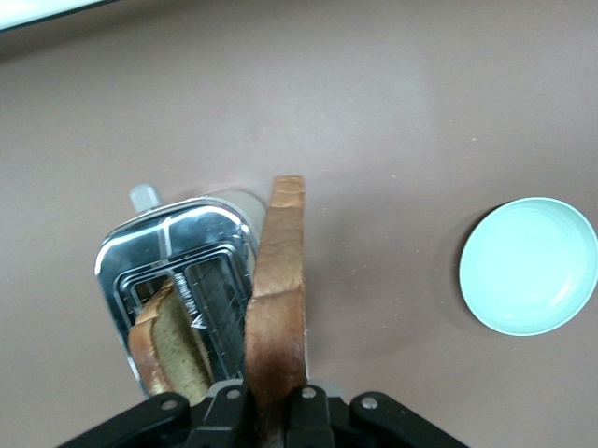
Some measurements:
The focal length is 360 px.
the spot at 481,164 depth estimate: 49.8 centimeters
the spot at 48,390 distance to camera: 53.1 centimeters
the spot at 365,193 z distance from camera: 50.1 centimeters
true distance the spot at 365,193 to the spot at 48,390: 54.7 centimeters
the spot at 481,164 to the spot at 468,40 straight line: 16.5 centimeters
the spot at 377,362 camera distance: 53.8 centimeters
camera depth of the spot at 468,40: 47.4 centimeters
